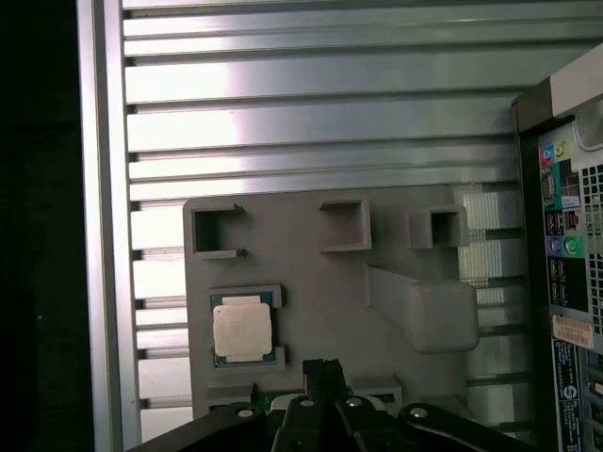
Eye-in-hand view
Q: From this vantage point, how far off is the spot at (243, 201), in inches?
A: around 11.8 in
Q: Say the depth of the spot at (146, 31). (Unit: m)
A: around 0.307 m
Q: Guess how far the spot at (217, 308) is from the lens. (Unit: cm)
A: around 27.9 cm
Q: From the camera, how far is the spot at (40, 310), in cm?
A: around 111.1 cm
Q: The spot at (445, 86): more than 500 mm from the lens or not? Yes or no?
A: no
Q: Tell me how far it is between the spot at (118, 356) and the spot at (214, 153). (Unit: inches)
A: around 7.2 in
